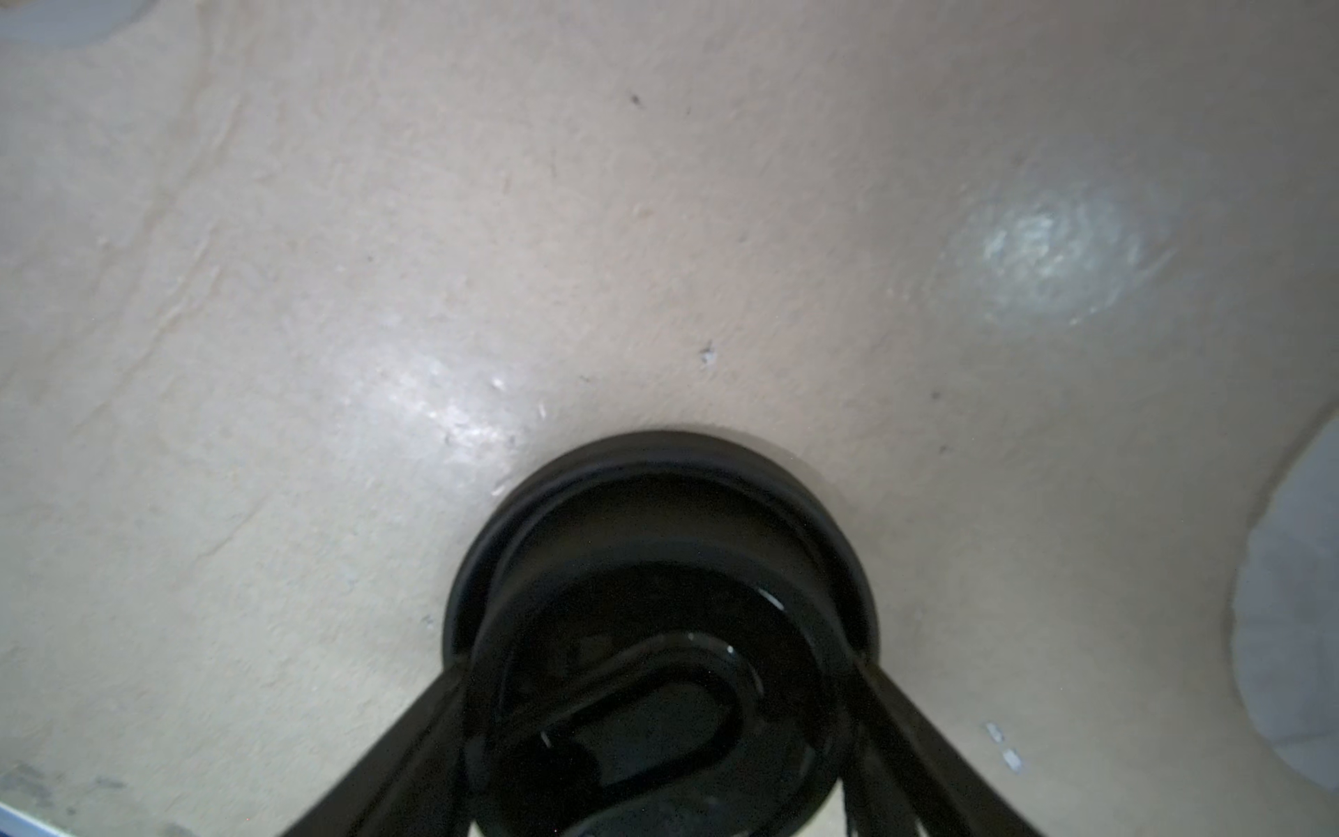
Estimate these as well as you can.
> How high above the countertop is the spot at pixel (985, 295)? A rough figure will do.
about 0 centimetres
